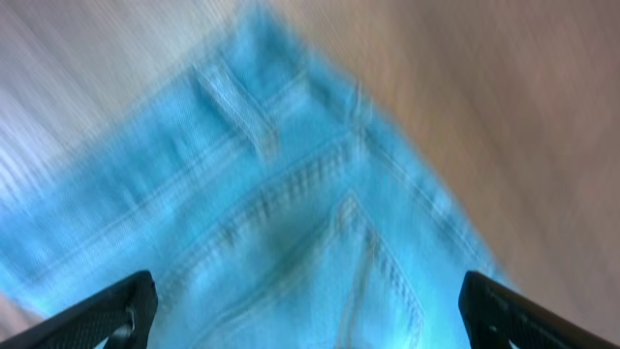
The left/right gap between the gripper fingers and the denim near column 259, row 192 measures 32 mm left.
For the fingertips to be even with the denim near column 259, row 192, the arm must advance 104 mm.
